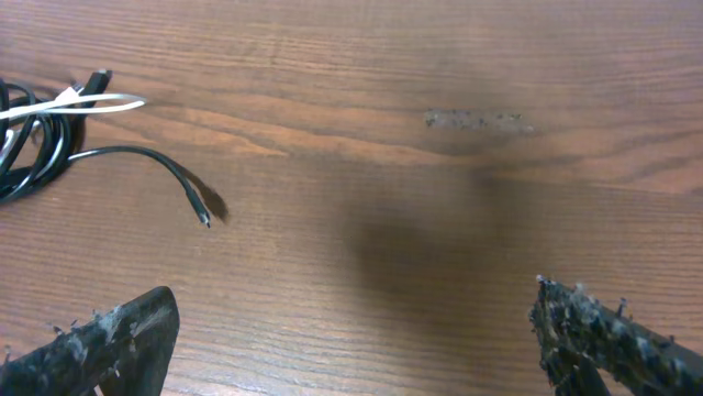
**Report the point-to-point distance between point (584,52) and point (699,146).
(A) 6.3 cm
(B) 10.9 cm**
B

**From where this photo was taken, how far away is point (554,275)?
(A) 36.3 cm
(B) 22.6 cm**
B

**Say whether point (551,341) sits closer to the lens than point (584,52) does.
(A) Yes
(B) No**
A

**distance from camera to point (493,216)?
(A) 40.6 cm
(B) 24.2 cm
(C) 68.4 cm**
B

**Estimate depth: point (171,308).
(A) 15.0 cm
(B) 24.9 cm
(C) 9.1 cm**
C

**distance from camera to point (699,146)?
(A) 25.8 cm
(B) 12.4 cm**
A

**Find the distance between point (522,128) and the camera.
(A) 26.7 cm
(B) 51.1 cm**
A

